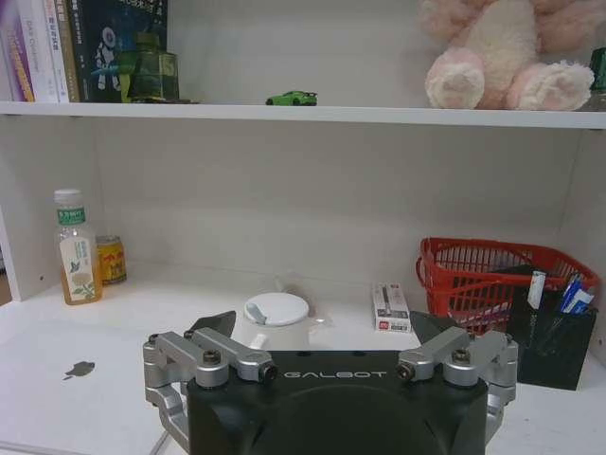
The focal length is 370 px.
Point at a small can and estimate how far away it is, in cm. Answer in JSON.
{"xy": [110, 246], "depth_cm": 72.8}
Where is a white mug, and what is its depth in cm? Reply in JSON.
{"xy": [275, 319], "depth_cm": 45.0}
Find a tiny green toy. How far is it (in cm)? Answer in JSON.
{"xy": [291, 99], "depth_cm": 54.6}
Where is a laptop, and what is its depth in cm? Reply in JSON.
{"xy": [72, 395], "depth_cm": 43.6}
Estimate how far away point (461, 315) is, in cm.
59.2
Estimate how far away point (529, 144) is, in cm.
65.8
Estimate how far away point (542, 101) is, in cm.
45.4
